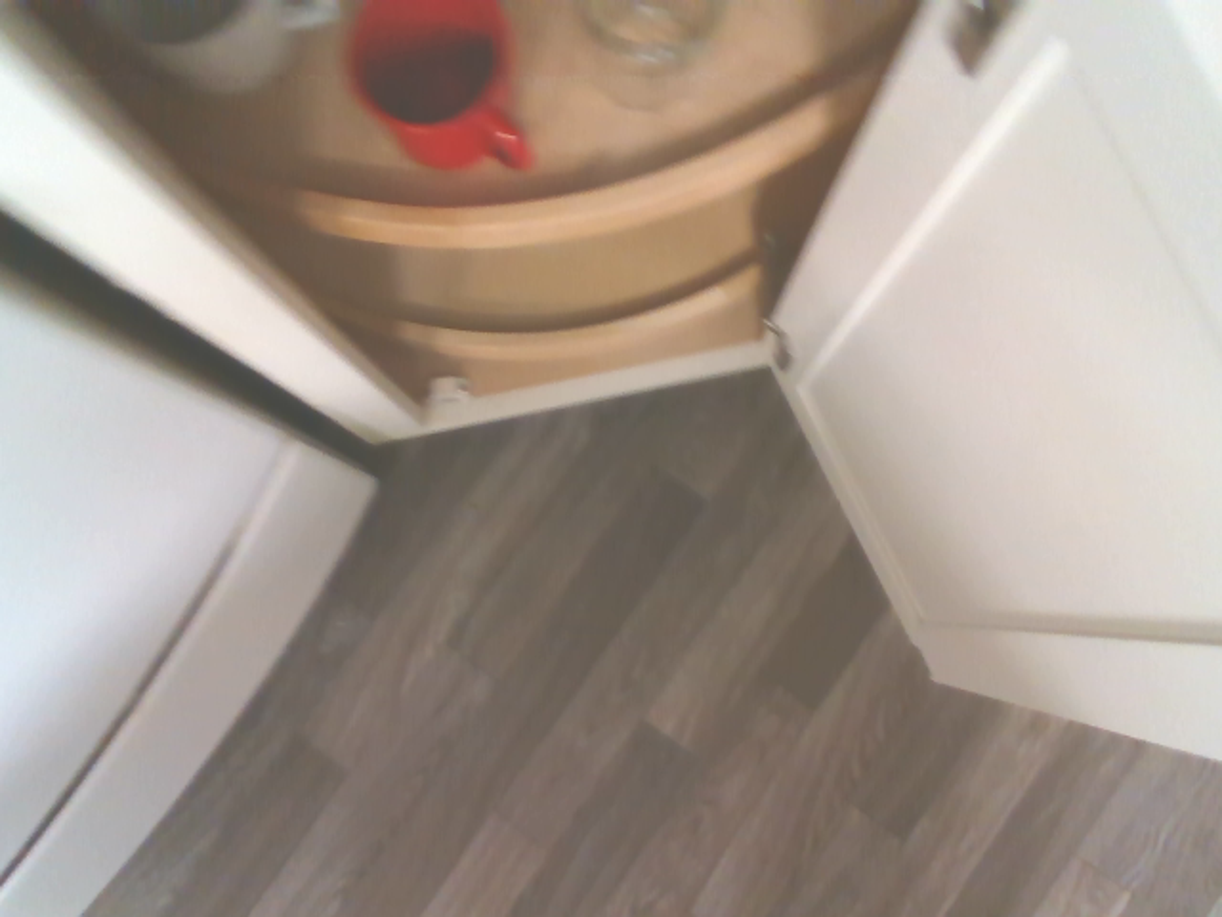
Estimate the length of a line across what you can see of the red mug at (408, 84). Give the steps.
Physical span ≈ 8.5 cm
Edges: (354, 84), (508, 84)
Span in the image = 508 - 354 = 154 px
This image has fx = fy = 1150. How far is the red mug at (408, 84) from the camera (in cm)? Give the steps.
Distance from the camera = focal length · physical span / span in the image = 1150 · 8.5 / 154 = 63.5 cm
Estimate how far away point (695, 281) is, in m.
1.002
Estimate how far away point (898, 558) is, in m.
0.916
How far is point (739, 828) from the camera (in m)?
1.060
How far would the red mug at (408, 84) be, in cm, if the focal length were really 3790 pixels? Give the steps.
Distance from the camera = focal length · physical span / span in the image = 3790 · 8.5 / 154 = 209.2 cm
